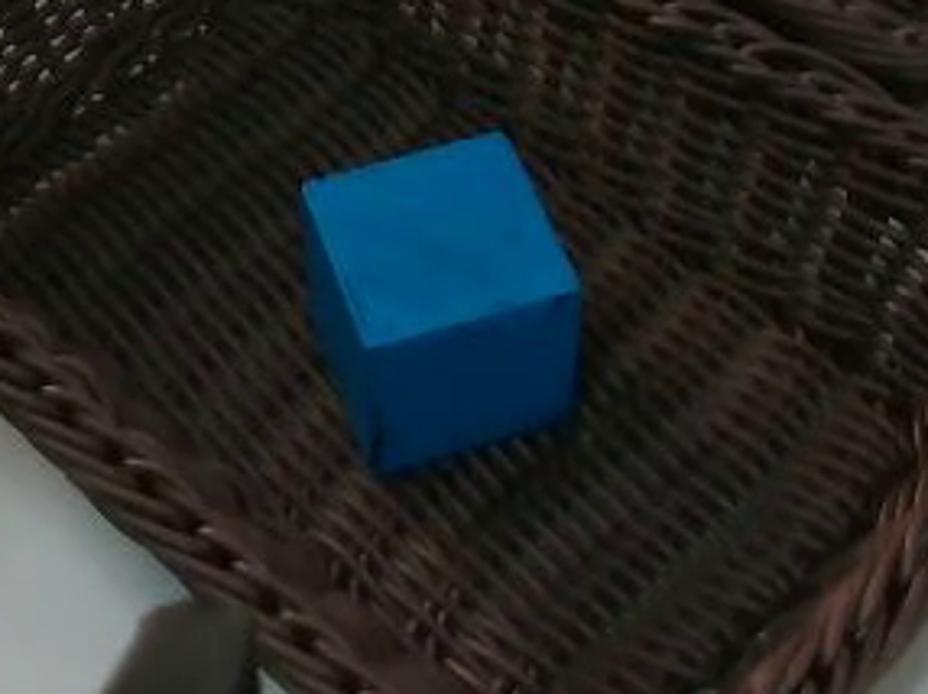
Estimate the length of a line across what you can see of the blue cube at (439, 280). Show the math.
True span ≈ 7.0 cm
Opposite edges: (398, 157), (495, 446)
Span in pixels = √((495 - 398)² + (446 - 157)²) = 305 px
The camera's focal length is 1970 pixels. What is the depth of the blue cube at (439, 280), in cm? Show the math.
Depth = focal length · true span / span in pixels = 1970 · 7.0 / 305 = 45.2 cm
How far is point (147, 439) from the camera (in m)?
0.406
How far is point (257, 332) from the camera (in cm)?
48.4
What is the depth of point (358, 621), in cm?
40.3
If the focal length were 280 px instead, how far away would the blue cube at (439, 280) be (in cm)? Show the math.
Depth = focal length · true span / span in pixels = 280 · 7.0 / 305 = 6.4 cm
